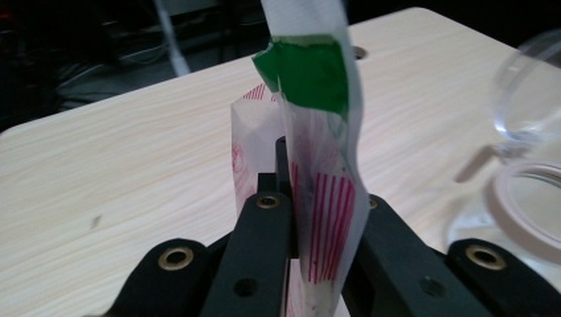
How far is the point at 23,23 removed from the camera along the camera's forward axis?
1.428m

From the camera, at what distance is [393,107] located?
407 millimetres

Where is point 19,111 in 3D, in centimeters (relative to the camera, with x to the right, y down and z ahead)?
(-107.7, -19.5, 117.5)

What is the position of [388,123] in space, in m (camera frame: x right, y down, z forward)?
(0.146, -0.048, 0.387)

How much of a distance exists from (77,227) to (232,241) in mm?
315

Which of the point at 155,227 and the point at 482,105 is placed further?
the point at 482,105

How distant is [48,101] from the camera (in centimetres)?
134.8

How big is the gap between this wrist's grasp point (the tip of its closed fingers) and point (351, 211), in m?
0.052

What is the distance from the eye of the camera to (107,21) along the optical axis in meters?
1.776

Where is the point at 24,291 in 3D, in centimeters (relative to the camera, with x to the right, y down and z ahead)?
(-23.1, 12.0, 25.8)

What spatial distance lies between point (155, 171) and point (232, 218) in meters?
0.119

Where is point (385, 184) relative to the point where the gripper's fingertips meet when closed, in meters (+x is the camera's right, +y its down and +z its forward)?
(0.109, 0.021, 0.209)

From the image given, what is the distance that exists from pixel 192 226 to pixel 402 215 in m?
0.217

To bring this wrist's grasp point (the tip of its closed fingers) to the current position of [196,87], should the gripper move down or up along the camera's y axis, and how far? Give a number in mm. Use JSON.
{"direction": "up", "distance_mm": 119}

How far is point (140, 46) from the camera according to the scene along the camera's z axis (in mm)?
1748

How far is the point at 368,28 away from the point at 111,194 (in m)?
0.531

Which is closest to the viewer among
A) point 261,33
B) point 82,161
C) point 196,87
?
point 82,161

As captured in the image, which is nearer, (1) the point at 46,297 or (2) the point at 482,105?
(1) the point at 46,297

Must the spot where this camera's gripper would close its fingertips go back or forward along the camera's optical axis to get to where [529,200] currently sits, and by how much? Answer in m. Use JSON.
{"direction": "forward", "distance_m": 0.101}

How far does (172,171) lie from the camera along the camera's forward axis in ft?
1.125

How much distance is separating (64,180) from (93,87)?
142.7 centimetres

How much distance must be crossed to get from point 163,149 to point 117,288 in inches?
6.61

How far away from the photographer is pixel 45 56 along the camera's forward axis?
5.000ft

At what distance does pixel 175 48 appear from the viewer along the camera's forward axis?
160.6cm

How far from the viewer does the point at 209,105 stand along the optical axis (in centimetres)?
42.2

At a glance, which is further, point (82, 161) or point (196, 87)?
point (196, 87)

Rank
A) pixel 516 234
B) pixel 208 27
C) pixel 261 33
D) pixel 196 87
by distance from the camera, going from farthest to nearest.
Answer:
pixel 208 27
pixel 261 33
pixel 196 87
pixel 516 234
